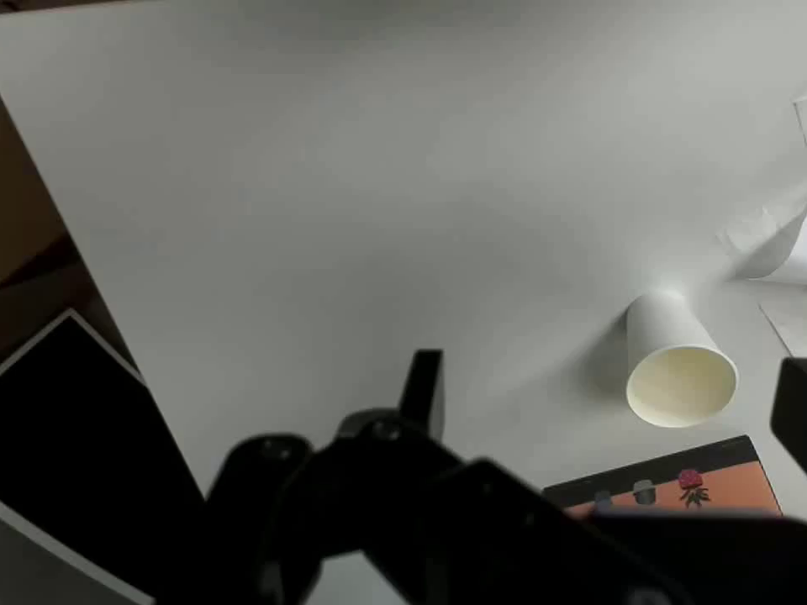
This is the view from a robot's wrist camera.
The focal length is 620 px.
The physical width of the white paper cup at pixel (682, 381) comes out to 8.3cm.
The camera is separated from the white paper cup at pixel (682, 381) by 55.7cm.
